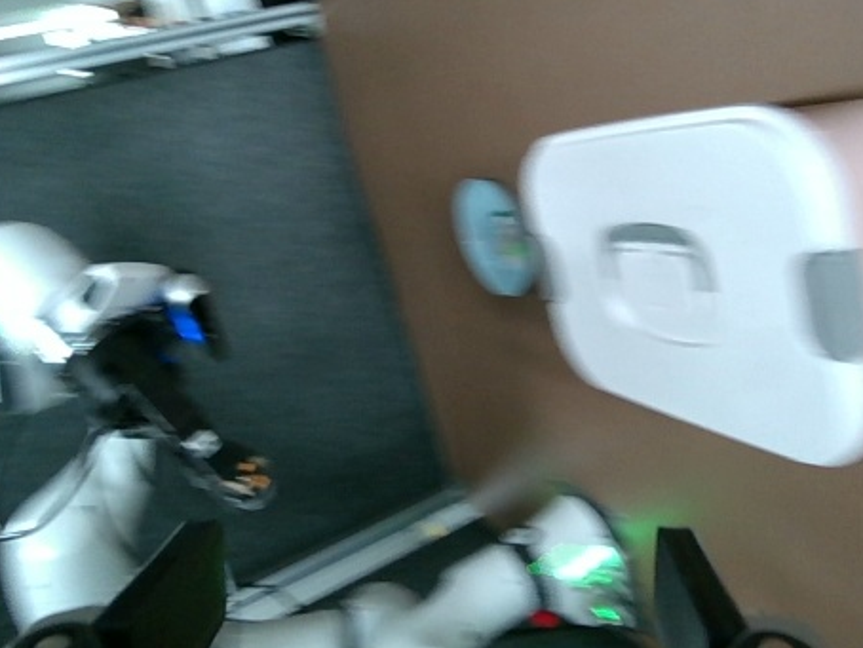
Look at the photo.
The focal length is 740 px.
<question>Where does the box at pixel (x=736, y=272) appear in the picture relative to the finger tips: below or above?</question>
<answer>The box at pixel (x=736, y=272) appears above the finger tips in the picture.</answer>
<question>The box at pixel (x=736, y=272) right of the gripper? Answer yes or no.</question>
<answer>yes</answer>
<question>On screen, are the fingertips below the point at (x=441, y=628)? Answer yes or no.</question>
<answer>No.</answer>
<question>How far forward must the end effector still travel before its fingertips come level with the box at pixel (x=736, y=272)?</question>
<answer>I'd say 31.8cm.</answer>
